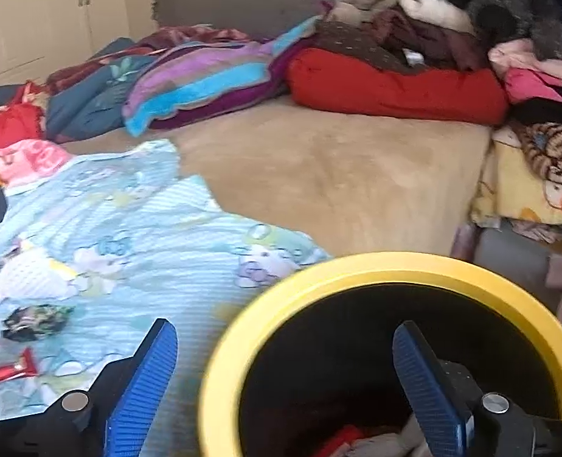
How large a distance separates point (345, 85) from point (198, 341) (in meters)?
0.655

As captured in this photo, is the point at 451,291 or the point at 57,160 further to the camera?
the point at 57,160

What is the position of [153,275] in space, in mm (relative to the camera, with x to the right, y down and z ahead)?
(-128, 47, 359)

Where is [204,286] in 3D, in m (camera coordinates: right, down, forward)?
(-0.071, 0.054, 0.342)

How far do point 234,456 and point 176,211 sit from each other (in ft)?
1.023

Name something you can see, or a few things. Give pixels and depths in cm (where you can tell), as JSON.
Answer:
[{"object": "white mesh fruit sleeve", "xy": [24, 281]}, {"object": "light-blue Hello Kitty blanket", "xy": [143, 223], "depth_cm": 43.2}, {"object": "yellow-rimmed bin", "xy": [222, 418], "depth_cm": 20.4}, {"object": "dark printed wrapper", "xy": [36, 320], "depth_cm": 29.4}]

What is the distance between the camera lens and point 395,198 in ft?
1.694

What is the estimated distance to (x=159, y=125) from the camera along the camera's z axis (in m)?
0.797

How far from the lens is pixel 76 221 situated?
464 mm

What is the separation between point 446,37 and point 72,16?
9.169ft

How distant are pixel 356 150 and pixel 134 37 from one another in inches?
114.65

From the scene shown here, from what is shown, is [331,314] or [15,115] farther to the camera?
[15,115]

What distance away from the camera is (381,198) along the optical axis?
1.647 feet

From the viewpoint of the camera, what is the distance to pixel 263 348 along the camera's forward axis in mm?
267

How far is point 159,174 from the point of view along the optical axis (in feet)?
1.892

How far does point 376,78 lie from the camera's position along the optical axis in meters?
0.748

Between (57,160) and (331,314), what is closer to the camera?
(331,314)

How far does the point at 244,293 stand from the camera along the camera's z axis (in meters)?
0.344
